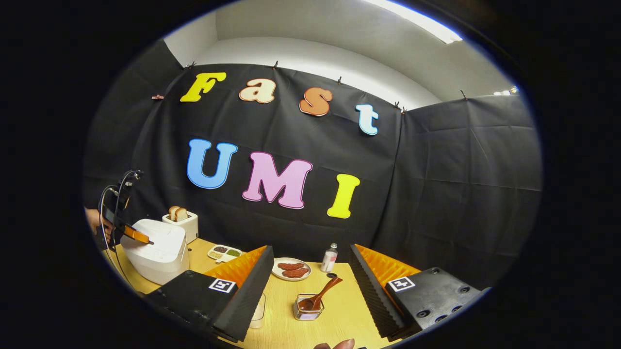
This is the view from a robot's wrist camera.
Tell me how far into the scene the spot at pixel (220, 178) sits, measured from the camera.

Estimated at 804 mm.

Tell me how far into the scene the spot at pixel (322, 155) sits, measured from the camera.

Estimated at 927 mm.

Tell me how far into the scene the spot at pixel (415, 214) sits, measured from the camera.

Estimated at 762 mm.

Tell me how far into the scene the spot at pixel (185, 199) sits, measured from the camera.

Estimated at 718 mm.

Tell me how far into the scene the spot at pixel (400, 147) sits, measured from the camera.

Estimated at 1037 mm.

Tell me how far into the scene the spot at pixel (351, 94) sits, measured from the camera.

Estimated at 1014 mm.

